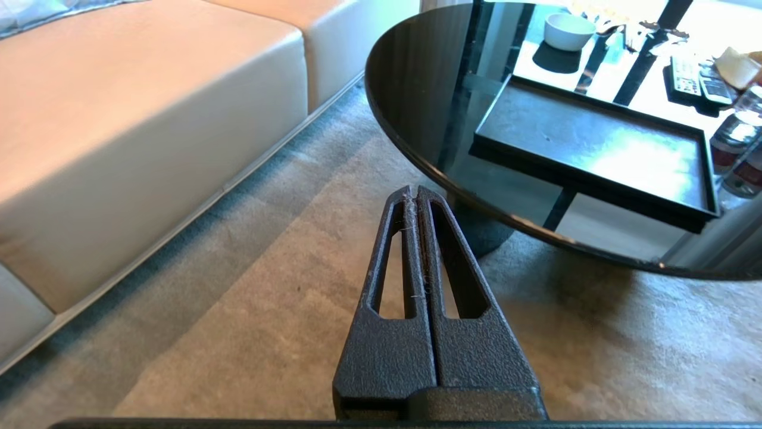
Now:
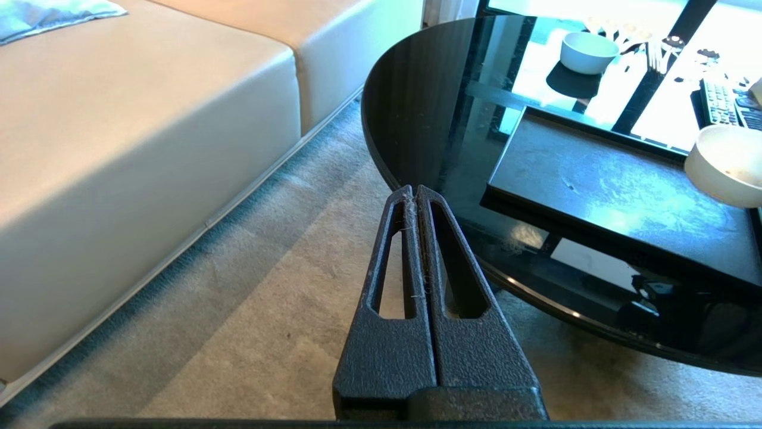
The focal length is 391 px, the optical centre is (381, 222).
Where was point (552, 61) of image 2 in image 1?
[538, 41]
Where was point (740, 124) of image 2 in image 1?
[701, 90]
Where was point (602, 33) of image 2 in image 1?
[584, 16]
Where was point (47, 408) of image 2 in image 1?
[86, 346]
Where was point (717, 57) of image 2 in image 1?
[687, 37]
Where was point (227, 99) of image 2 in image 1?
[244, 71]
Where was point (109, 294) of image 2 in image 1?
[141, 243]
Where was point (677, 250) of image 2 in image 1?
[637, 186]
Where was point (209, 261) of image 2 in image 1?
[225, 225]
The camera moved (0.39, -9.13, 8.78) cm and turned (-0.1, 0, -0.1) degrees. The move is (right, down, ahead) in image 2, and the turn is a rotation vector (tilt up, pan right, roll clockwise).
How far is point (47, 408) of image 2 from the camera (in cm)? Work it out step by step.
In image 1: (86, 346)
Lens distortion: small
Without the rotation = (86, 346) rotated by (0.1, 0, 0.1) degrees = (86, 345)
Disparity in y = 345 - 408 = -63 px
Pixels from centre = 345 - 222 = 123 px
Depth = (focal length * move down - pixels from centre * move ahead) / disparity = (391 * (-9.13) - 123 * 8.78) / (-63) = (-3569.83 - 1079.94) / (-63) = -4649.77 / (-63) = 73.8 cm
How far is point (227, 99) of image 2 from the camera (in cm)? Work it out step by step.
In image 1: (244, 71)
Lens distortion: small
Without the rotation = (244, 71) rotated by (0.1, 0, 0.1) degrees = (244, 70)
Disparity in y = 70 - 99 = -29 px
Pixels from centre = 70 - 222 = -152 px
Depth = (focal length * move down - pixels from centre * move ahead) / disparity = (391 * (-9.13) - (-152) * 8.78) / (-29) = (-3569.83 - (-1334.56)) / (-29) = -2235.27 / (-29) = 77.1 cm
